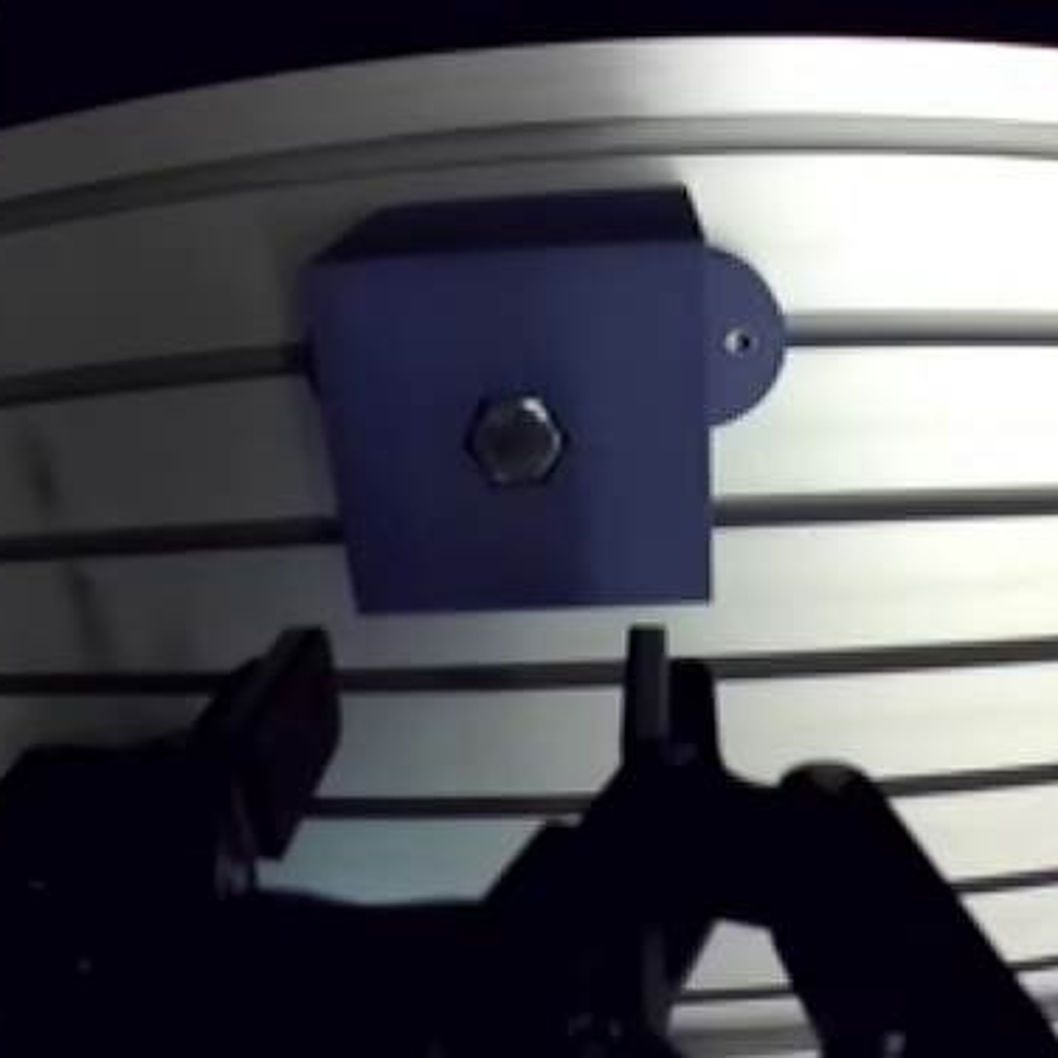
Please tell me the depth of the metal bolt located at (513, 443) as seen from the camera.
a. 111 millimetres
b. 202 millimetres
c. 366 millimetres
b
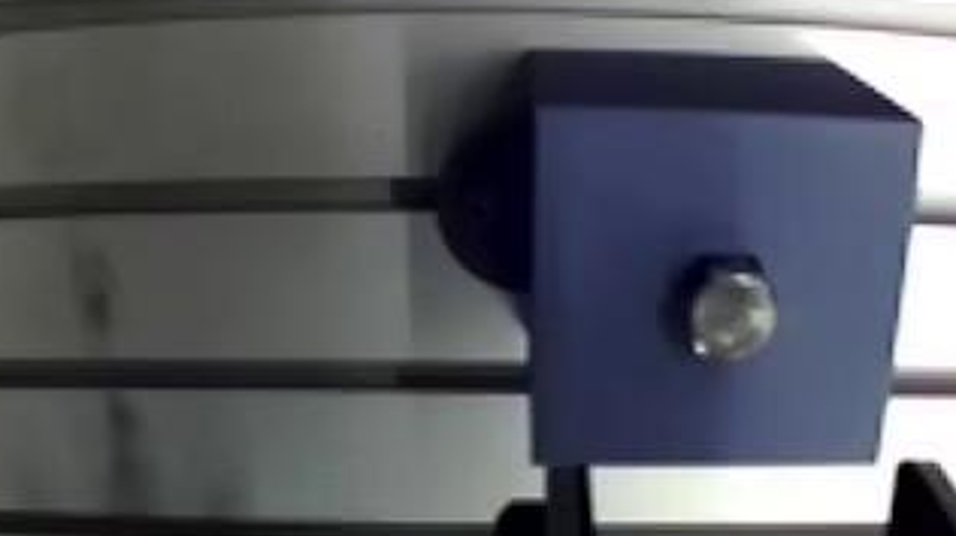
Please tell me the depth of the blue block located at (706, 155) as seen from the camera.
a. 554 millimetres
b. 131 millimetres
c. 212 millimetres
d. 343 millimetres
c
